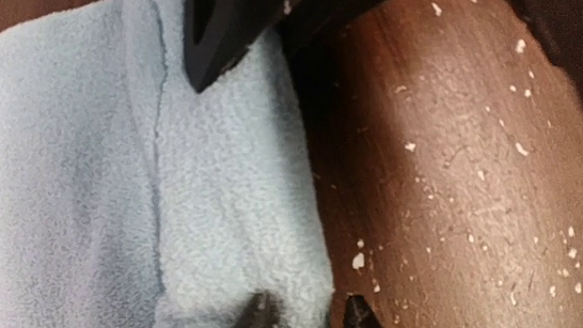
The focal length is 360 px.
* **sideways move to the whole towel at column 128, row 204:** 6 cm left.
